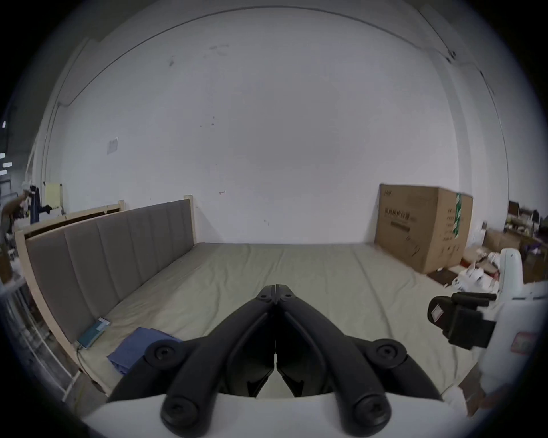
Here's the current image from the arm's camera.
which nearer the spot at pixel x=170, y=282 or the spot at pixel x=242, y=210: The spot at pixel x=170, y=282.
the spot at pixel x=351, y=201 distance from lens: 45.8 in.
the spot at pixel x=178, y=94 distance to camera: 38.7 in.
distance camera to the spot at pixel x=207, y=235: 48.1 in.
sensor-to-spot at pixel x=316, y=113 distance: 40.5 in.
